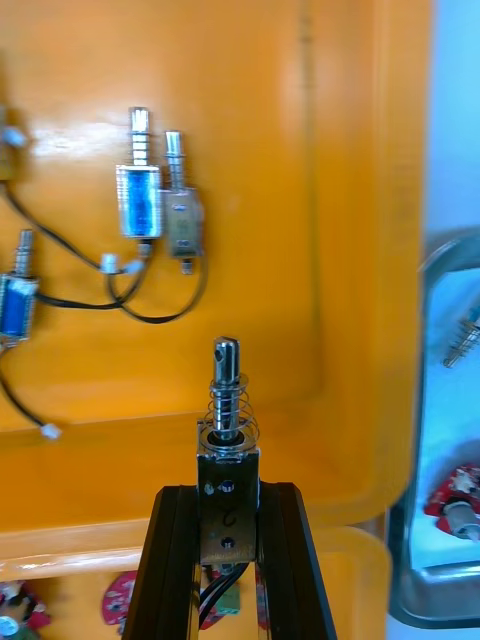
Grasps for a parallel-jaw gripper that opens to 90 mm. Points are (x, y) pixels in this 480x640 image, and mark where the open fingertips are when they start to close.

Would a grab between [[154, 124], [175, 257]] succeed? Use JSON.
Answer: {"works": false, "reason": "too_narrow"}

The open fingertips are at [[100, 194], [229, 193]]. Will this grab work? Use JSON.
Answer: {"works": true}

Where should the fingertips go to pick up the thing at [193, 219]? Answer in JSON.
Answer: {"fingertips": [[104, 194], [225, 194]]}

